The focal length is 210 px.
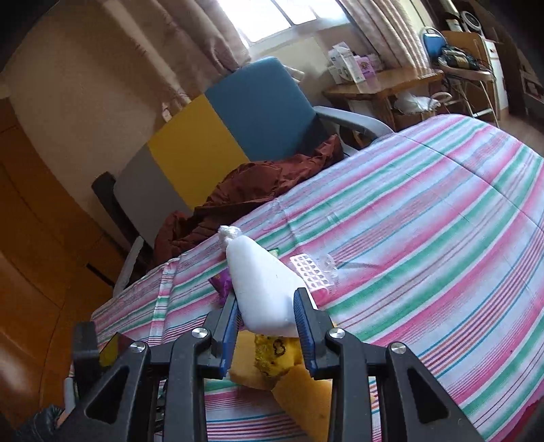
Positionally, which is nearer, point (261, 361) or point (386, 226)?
point (261, 361)

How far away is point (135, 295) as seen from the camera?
1.757 ft

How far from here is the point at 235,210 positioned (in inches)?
21.08

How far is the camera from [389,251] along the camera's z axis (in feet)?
0.76

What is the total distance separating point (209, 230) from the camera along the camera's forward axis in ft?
1.90

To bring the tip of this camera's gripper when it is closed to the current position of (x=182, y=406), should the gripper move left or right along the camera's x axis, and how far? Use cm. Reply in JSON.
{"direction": "left", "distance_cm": 2.4}

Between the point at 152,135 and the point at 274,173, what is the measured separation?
95.1 centimetres

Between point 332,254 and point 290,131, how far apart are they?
74.3 cm

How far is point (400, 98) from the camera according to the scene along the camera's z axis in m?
0.64

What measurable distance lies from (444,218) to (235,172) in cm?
56.3

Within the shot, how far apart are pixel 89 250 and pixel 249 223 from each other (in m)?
1.40

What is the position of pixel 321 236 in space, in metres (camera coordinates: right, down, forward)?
(0.082, -0.002, 0.313)

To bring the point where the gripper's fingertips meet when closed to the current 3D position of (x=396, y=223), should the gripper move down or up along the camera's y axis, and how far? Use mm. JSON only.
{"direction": "up", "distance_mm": 55}

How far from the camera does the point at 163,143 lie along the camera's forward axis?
849 millimetres

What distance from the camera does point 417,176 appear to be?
0.27 metres

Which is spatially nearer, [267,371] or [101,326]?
[267,371]

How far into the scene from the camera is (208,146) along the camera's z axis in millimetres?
859

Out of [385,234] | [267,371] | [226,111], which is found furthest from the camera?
[226,111]

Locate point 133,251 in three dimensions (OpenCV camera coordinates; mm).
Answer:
(-731, 77, 976)

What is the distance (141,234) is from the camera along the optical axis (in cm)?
107.3

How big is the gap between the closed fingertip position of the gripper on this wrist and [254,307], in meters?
0.02

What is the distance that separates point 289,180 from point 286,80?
1.955ft

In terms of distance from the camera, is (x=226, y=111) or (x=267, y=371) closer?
(x=267, y=371)

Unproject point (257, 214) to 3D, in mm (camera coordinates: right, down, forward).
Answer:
(-22, -49, 450)

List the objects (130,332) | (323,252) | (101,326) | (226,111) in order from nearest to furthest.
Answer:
1. (323,252)
2. (130,332)
3. (101,326)
4. (226,111)

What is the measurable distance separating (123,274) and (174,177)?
543 mm

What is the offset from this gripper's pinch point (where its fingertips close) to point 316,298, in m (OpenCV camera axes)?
(0.055, 0.033, 0.100)
